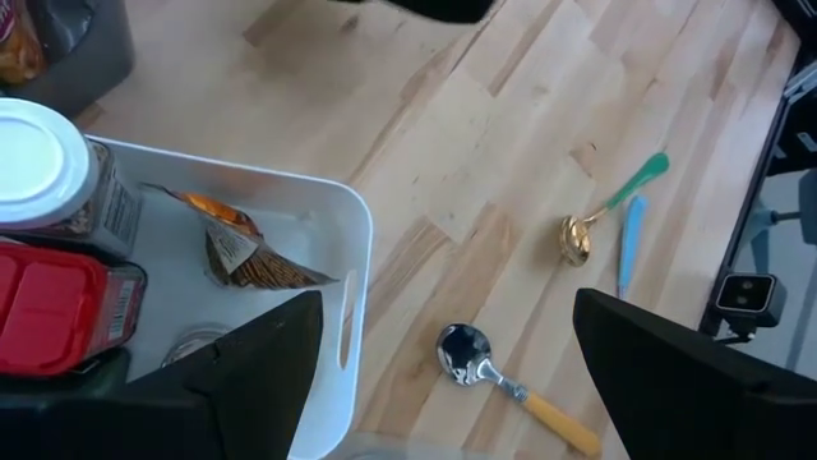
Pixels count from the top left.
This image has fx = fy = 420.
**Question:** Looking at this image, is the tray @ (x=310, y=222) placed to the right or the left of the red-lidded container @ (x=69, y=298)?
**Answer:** right

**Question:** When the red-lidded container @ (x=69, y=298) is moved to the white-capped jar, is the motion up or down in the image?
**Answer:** up

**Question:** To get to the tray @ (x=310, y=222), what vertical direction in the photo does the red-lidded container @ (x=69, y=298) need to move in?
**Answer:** up

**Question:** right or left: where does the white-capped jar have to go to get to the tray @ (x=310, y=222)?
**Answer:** right

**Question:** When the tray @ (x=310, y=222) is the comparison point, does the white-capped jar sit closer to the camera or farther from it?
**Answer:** closer

